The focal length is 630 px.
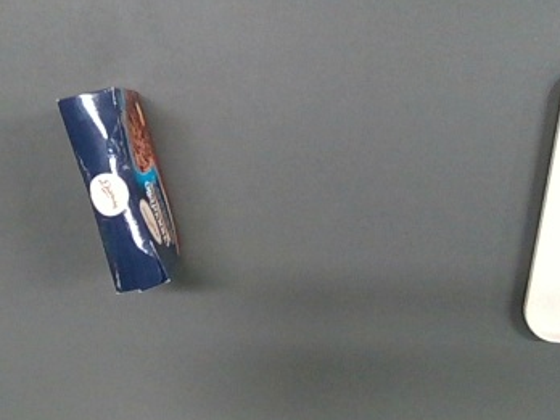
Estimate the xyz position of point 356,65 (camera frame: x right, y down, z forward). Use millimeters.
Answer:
(59, -113, 503)

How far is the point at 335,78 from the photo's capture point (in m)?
0.504

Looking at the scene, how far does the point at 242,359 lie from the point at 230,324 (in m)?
0.036

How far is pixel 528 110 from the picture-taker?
0.524 m

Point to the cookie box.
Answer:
[118, 190]

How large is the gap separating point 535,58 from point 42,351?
0.483m

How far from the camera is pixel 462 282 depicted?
0.558 m

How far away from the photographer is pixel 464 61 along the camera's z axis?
0.510 metres

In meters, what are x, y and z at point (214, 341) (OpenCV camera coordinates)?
(-0.059, 0.119, 0.554)

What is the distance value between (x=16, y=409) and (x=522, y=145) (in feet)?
1.648

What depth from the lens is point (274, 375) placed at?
566mm

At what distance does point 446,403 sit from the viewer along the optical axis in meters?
0.583

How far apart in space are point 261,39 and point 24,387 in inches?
14.68

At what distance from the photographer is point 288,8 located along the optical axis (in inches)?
19.23

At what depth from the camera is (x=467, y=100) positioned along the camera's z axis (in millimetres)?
518
